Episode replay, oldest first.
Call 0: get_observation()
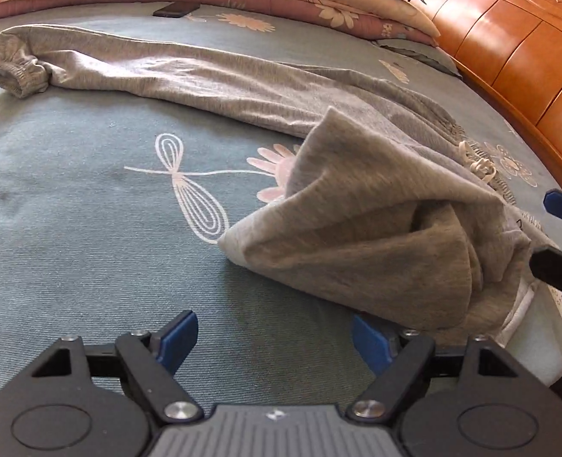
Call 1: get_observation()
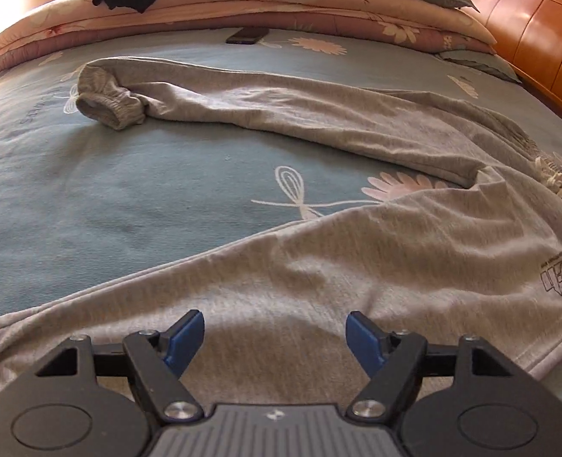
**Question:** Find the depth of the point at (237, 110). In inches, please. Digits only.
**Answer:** 14.9

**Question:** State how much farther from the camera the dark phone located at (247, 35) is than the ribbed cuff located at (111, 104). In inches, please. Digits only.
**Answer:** 14.9

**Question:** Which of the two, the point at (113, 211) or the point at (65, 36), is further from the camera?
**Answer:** point at (65, 36)

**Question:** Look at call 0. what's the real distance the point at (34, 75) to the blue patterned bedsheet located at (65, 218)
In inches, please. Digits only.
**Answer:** 9.8

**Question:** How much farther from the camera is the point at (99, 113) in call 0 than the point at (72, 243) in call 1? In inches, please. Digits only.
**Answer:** 1.9

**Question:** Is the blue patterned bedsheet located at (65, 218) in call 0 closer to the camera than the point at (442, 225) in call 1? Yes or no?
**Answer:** yes

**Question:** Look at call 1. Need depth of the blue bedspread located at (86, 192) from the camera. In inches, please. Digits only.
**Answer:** 11.5

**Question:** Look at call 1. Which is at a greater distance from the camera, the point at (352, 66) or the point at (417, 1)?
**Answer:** point at (417, 1)

